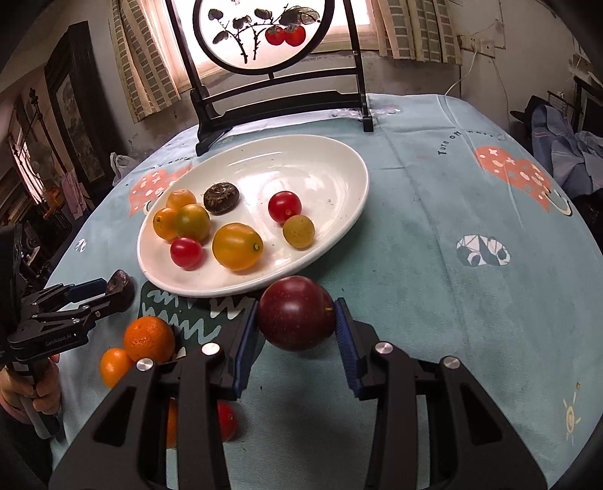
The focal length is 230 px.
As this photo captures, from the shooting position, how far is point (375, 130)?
35.3 centimetres

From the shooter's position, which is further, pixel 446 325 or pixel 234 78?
pixel 234 78

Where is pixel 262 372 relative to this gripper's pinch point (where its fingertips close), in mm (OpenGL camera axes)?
(-25, -47, -7)

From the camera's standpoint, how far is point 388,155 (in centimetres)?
27.7

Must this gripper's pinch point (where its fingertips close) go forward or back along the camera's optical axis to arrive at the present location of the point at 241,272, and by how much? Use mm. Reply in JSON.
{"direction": "forward", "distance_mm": 55}

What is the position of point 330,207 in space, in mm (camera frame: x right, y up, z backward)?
(31, 37, -219)

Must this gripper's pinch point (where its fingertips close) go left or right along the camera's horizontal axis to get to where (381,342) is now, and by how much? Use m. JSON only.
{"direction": "right", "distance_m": 0.031}

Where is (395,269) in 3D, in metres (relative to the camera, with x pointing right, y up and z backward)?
(0.073, -0.017, -0.163)

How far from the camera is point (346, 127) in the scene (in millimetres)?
378

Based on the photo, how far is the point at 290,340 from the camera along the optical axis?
10.1cm

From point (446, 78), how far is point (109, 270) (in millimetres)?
1274

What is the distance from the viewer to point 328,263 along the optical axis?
184mm

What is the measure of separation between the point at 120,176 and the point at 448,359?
140.0 centimetres

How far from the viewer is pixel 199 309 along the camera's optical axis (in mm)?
178

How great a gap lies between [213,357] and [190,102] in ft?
4.419

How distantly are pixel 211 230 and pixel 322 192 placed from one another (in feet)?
0.407

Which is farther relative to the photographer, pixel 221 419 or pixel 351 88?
pixel 351 88

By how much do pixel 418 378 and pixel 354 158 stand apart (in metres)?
0.215

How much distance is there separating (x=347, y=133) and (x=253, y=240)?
0.960 feet

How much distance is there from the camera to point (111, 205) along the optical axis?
0.363 meters

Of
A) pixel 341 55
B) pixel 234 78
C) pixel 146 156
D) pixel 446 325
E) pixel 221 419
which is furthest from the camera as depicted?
pixel 146 156

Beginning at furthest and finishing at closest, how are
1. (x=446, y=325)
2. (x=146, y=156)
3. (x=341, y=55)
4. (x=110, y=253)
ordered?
(x=146, y=156) > (x=341, y=55) > (x=110, y=253) > (x=446, y=325)

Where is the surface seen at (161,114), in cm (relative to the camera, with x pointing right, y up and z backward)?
(-81.8, 78.5, -103.5)

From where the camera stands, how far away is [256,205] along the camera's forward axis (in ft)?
0.820

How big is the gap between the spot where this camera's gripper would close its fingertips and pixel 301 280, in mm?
25

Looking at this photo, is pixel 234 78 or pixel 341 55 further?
pixel 234 78

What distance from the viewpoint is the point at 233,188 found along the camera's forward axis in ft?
0.829
